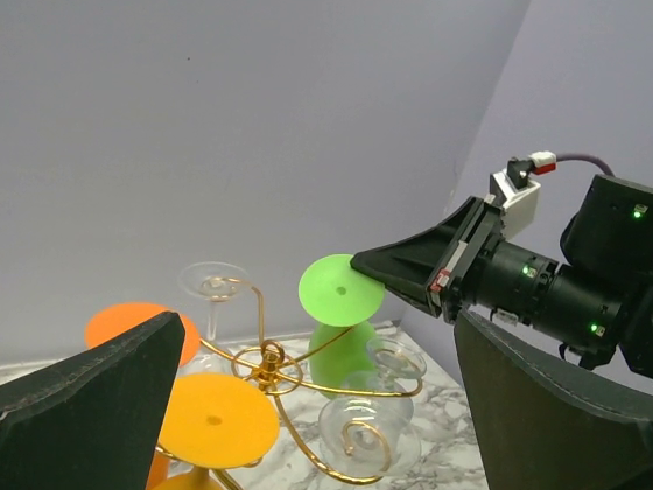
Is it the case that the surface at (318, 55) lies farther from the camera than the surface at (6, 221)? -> Yes.
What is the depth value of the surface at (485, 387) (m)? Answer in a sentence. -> The surface at (485, 387) sits 0.118 m from the camera.
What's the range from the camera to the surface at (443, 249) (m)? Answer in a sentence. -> The camera is separated from the surface at (443, 249) by 0.383 m.
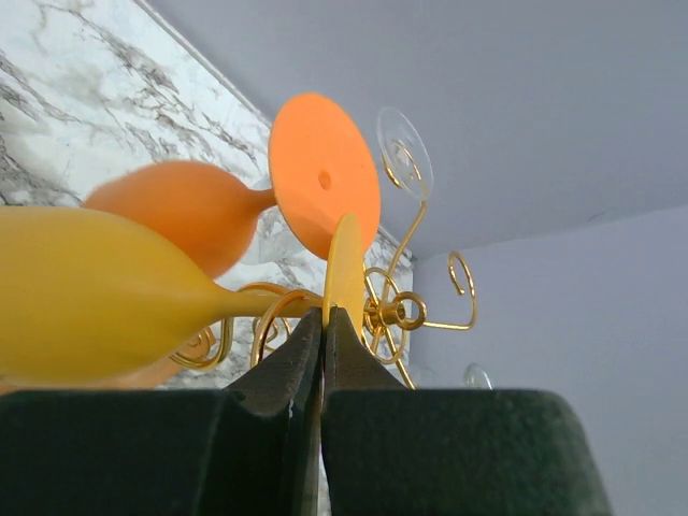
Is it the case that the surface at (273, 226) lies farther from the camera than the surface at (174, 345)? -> Yes.
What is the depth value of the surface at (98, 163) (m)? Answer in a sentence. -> The surface at (98, 163) sits 0.447 m from the camera.
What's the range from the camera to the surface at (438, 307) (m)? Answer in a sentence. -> The camera is separated from the surface at (438, 307) by 0.994 m.
